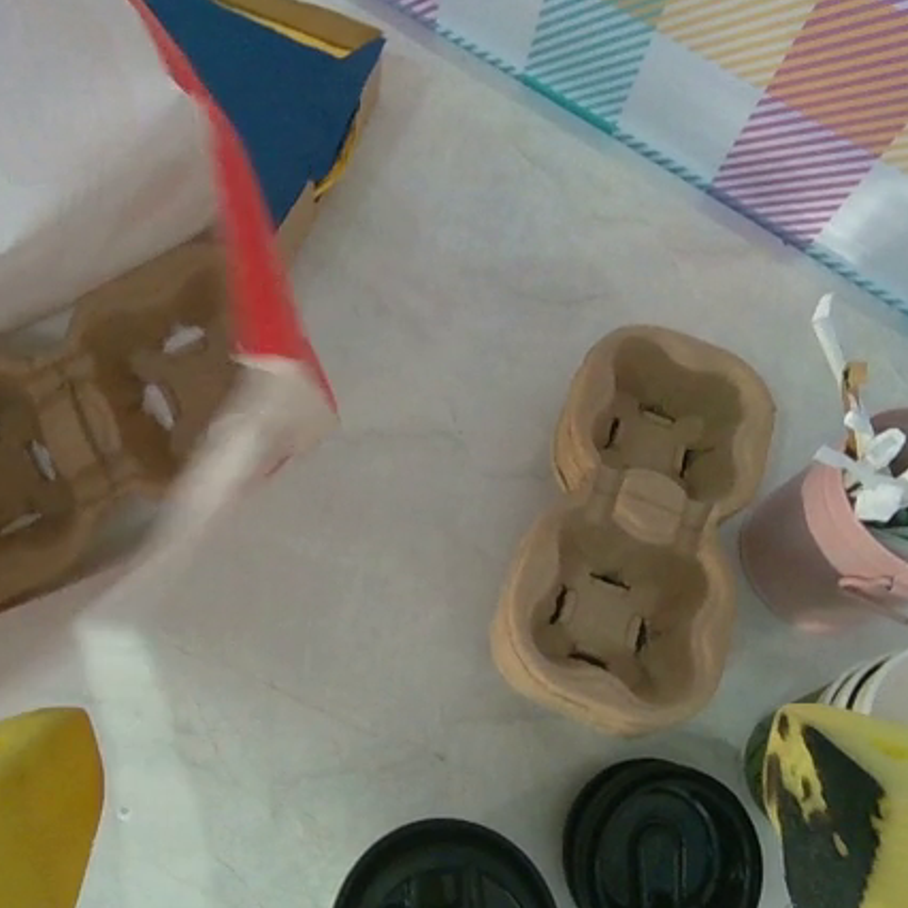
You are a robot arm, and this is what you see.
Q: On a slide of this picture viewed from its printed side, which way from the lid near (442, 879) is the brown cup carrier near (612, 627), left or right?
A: right
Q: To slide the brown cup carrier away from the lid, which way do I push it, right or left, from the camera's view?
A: right
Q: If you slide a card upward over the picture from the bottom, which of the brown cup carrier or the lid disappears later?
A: the brown cup carrier
